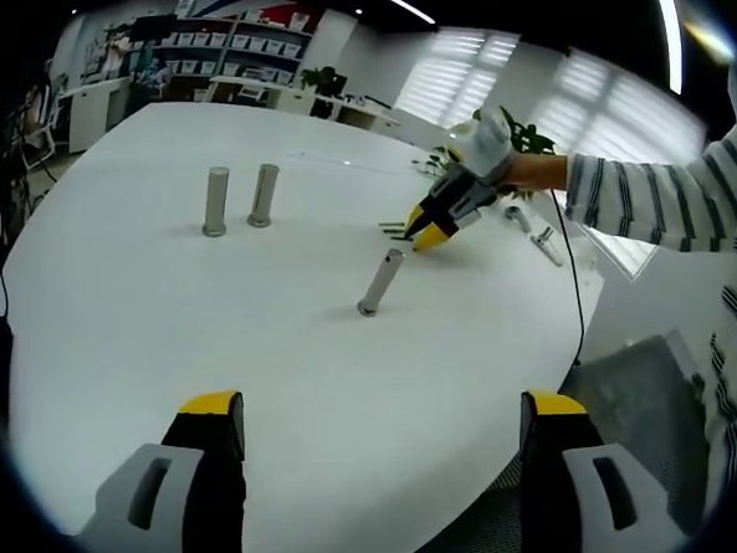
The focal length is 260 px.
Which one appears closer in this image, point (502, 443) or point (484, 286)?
point (502, 443)

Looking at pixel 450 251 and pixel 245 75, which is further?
pixel 245 75

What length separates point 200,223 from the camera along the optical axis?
23.1 cm

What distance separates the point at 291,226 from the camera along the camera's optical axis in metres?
0.287

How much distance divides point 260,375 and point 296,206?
23.2 centimetres

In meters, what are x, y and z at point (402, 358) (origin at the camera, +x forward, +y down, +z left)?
(0.207, 0.067, -0.027)

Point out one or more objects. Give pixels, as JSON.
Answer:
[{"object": "striped sleeve", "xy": [659, 189]}]

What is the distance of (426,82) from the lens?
313.7 cm

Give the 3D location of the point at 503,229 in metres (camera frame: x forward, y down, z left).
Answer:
(0.707, -0.143, -0.403)

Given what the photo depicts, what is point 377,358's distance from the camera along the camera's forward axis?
198 mm

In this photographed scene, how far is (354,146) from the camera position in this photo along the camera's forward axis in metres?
0.738

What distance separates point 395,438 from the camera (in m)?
0.151

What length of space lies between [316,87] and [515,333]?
3.497 metres

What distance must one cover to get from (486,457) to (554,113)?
117.15 inches

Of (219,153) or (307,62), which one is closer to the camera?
(219,153)

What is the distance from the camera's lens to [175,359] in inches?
5.10

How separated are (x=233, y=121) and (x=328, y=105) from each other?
351.6cm

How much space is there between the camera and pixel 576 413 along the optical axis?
7.0 centimetres
